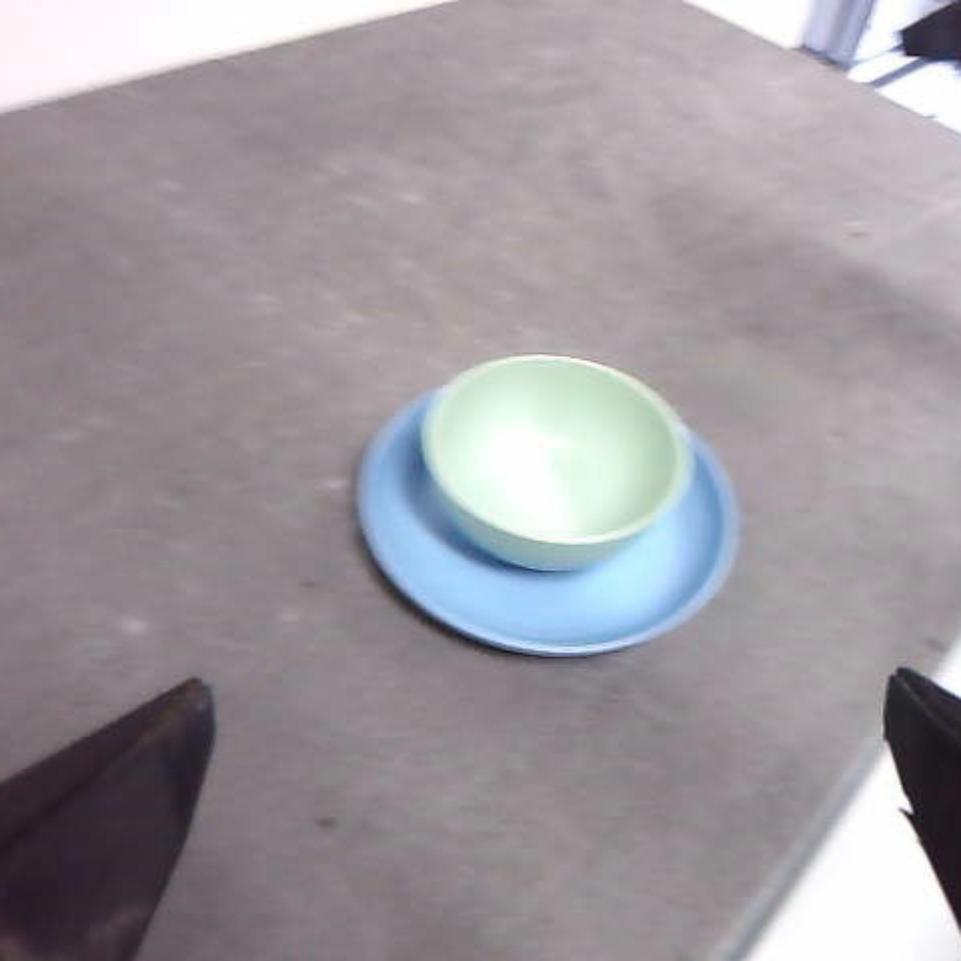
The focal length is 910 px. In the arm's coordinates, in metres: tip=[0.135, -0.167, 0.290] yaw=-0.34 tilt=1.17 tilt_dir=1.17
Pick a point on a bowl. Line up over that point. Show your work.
Bowl: pixel (553, 455)
Where the gripper would land: below the picture
Offset right in the picture ≈ 0.029 m
Offset up in the picture ≈ 0.322 m
Picture right, in the arm's axes = (cos(yaw), sin(yaw)) = (cos(-0.34), sin(-0.34)) = (0.943, -0.333)
Picture up, in the arm's axes = (-sin(yaw), cos(yaw)) = (0.333, 0.943)
Move = offset right × picture right + offset up × picture up = 0.029 × (0.943, -0.333) + 0.322 × (0.333, 0.943) = (0.135, 0.294) m
New position = tip + move = (0.135, -0.167) + (0.135, 0.294) = (0.270, 0.127) m
Length of the move = √(0.135² + 0.294²) = 0.324 m
Lined up to begin with (within 0.02 m)? 0.324 ≥ 0.02, so no
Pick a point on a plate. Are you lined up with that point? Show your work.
Plate: pixel (669, 579)
Where the gripper would land: below the picture
Offset right in the picture ≈ 0.091 m
Offset up in the picture ≈ 0.241 m
Picture right, in the arm's axes = (cos(yaw), sin(yaw)) = (cos(-0.34), sin(-0.34)) = (0.943, -0.333)
Picture up, in the arm's axes = (-sin(yaw), cos(yaw)) = (0.333, 0.943)
Move = offset right × picture right + offset up × picture up = 0.091 × (0.943, -0.333) + 0.241 × (0.333, 0.943) = (0.166, 0.197) m
New position = tip + move = (0.135, -0.167) + (0.166, 0.197) = (0.301, 0.030) m
Length of the move = √(0.166² + 0.197²) = 0.258 m
Lined up (within 0.02 m)? 0.258 ≥ 0.02, so no
